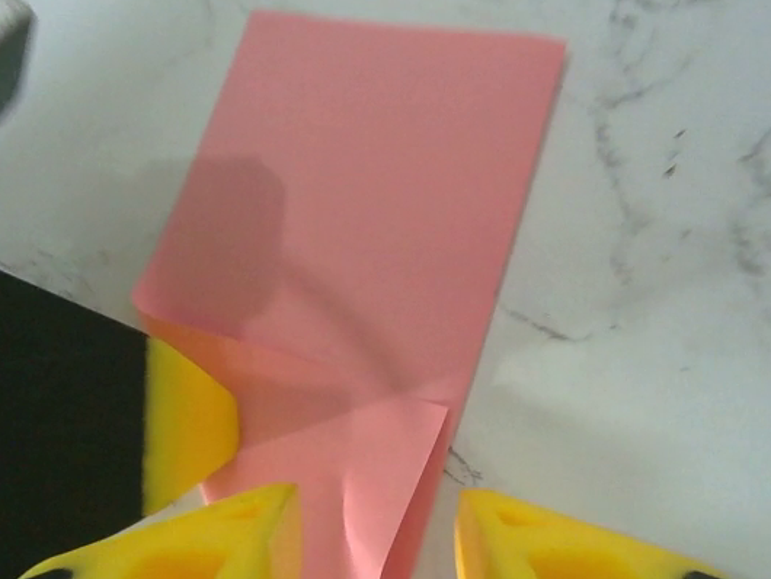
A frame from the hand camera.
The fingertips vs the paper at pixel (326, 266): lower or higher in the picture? lower
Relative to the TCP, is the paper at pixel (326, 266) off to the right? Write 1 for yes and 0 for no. 0
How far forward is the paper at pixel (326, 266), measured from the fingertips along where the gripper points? 7.4 cm
